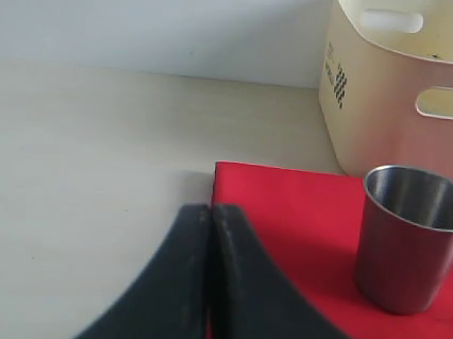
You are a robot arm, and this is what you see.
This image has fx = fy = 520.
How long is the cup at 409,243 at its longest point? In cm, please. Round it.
10
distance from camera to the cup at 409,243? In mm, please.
330
